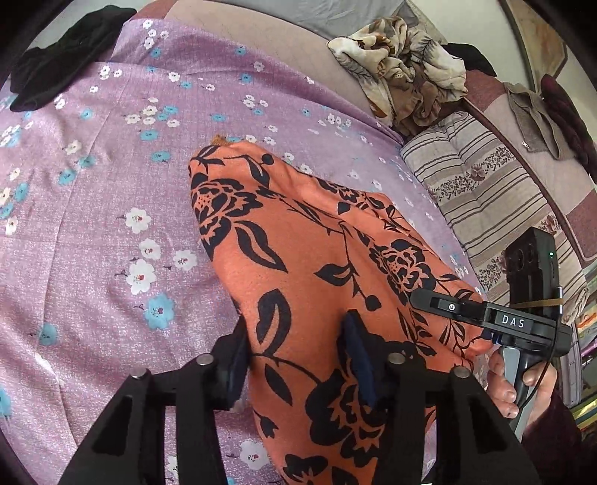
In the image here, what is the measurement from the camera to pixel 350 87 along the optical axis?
0.457 m

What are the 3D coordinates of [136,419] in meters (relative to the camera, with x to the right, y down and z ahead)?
(-0.048, 0.048, 0.041)

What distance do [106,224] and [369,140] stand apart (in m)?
0.600

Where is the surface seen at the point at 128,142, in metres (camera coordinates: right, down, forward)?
(-0.187, -0.126, 0.177)

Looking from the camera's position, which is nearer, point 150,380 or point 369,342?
point 150,380

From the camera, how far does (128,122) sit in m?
0.190

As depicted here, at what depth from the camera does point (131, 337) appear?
107mm

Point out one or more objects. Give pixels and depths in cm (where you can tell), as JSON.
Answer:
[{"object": "purple floral bedsheet", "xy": [111, 223], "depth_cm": 13.4}, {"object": "crumpled beige floral cloth", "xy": [403, 75], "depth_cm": 46.8}, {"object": "orange garment", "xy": [298, 243], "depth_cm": 13.0}, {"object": "striped pillow", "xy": [485, 194], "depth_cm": 46.2}, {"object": "black garment", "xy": [63, 63]}]

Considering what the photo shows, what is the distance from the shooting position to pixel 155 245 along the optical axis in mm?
147

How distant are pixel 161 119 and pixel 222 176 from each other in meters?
0.180

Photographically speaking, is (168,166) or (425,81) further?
(425,81)

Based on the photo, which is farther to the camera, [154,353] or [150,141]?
[150,141]

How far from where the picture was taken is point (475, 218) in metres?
0.474

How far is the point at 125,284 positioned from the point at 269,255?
0.339 ft

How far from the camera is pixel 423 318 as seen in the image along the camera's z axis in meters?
0.165

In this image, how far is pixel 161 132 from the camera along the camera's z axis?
0.208 meters

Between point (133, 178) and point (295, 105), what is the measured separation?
0.378 meters

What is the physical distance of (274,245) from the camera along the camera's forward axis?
4.82 inches
